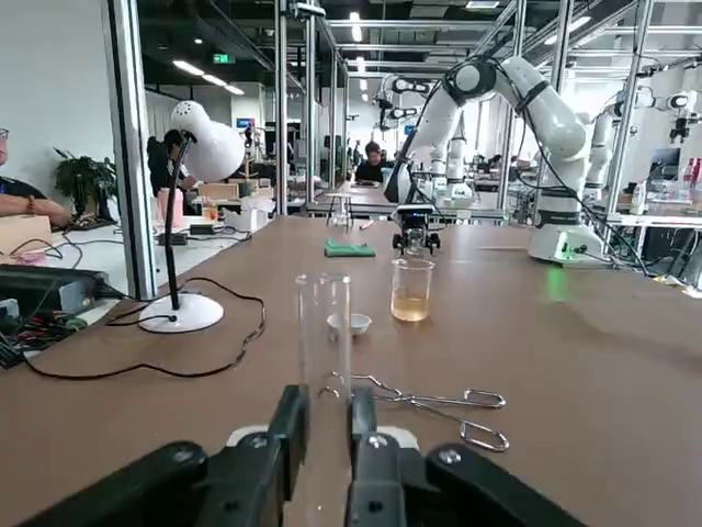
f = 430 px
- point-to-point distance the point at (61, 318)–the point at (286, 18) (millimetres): 1652
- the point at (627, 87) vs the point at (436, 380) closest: point at (436, 380)
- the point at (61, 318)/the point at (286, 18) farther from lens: point at (286, 18)
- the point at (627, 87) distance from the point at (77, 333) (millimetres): 3158
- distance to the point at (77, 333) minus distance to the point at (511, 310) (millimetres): -159
